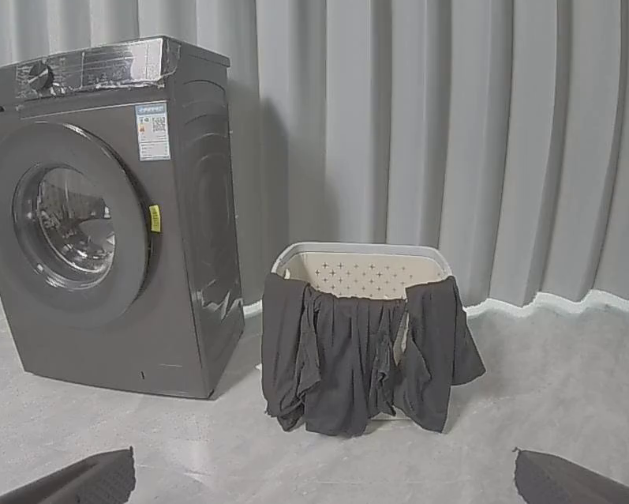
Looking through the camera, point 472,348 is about thirty-two inches away.
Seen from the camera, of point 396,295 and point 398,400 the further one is point 396,295.
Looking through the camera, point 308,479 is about thirty inches away.
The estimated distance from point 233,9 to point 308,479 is fifty-one inches.
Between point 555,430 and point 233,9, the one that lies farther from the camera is point 233,9.
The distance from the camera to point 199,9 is forty-seven inches.
